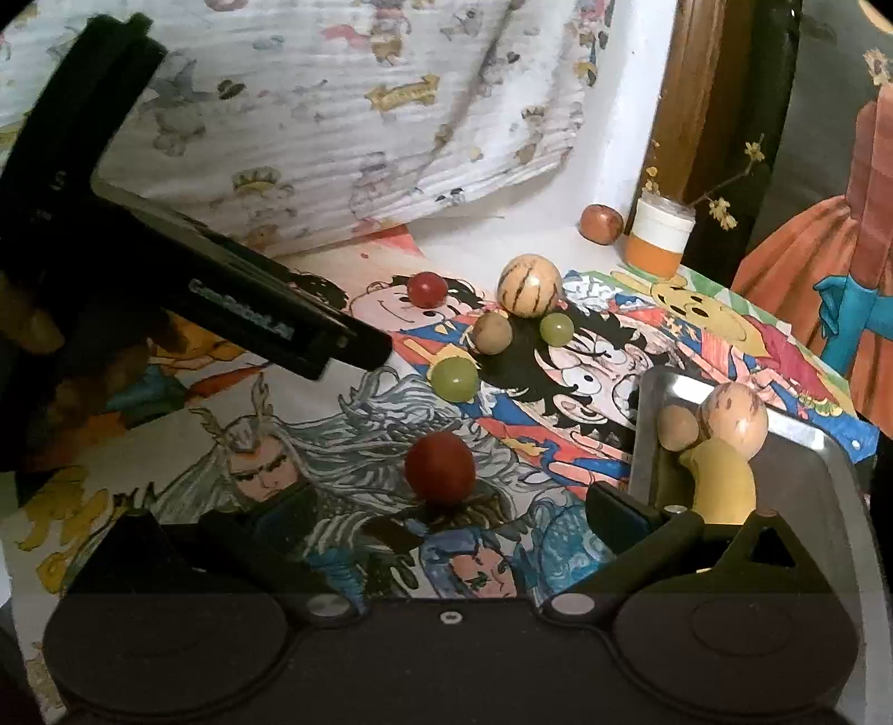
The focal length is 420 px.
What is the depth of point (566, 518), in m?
0.182
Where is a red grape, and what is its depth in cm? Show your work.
Pixel: (426, 289)
Opposite edges: (407, 290), (447, 290)
Apparent span = 447 - 407 = 40 px
True span ~ 3.1 cm
Depth = focal length * true span / apparent span = 420 * 3.1 / 40 = 32.5 cm
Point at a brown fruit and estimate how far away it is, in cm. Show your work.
Pixel: (493, 332)
Opposite edges: (469, 335), (513, 331)
Apparent span = sqrt((513 - 469)**2 + (335 - 331)**2) = 44 px
True span ~ 2.9 cm
Depth = focal length * true span / apparent span = 420 * 2.9 / 44 = 27.7 cm
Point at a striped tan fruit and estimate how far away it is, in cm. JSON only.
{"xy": [734, 416], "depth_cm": 20.1}
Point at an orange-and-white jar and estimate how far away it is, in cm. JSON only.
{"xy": [662, 236], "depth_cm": 46.8}
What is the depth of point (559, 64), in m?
0.359
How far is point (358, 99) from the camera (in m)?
0.260
